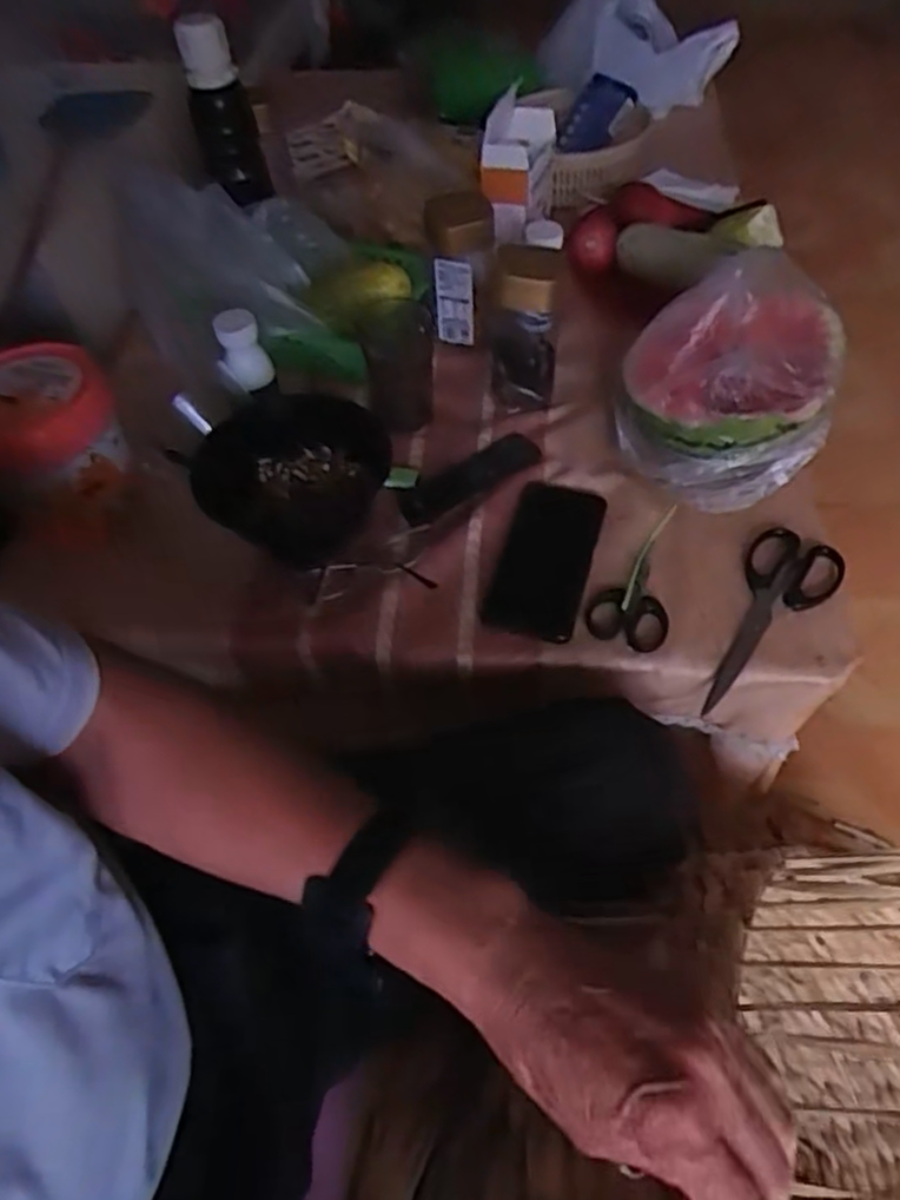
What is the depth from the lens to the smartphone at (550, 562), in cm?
67.7
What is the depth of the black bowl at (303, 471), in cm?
70.3
